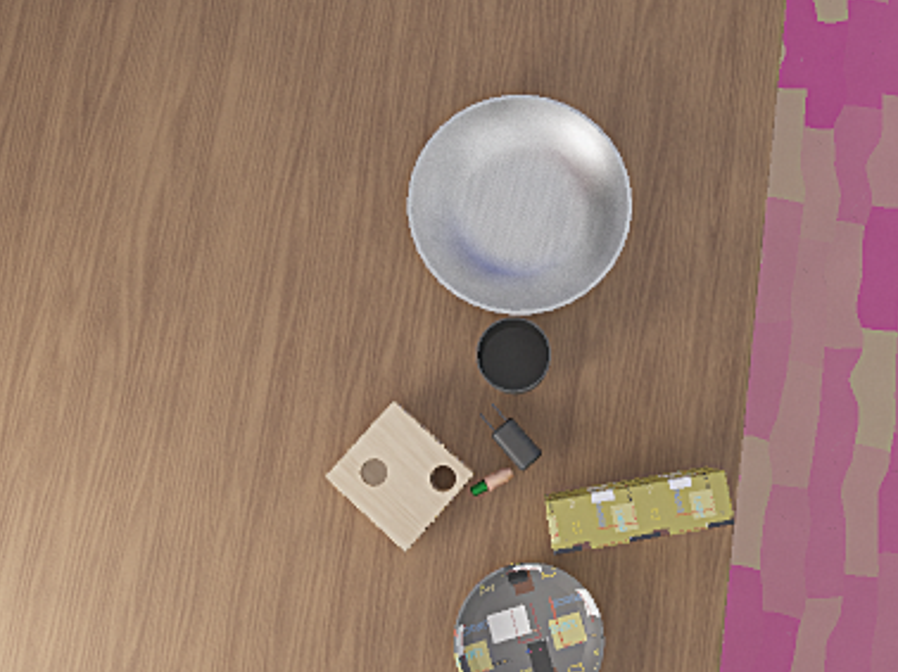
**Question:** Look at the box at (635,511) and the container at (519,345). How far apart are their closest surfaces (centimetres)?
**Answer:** 8.3cm

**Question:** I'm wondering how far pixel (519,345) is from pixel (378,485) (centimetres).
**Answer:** 15.9cm

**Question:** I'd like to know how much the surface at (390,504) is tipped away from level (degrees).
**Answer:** 0°

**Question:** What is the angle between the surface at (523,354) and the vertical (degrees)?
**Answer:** 90°

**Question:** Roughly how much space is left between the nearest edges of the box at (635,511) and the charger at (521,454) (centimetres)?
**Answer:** 2.5cm

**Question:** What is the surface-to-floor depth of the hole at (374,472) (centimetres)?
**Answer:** 1.4cm

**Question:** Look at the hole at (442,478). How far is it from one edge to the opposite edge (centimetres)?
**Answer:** 2.1cm

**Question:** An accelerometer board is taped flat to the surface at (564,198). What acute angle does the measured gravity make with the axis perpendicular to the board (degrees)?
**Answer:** 1°

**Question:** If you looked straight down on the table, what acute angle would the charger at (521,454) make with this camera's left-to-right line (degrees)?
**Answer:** 49°

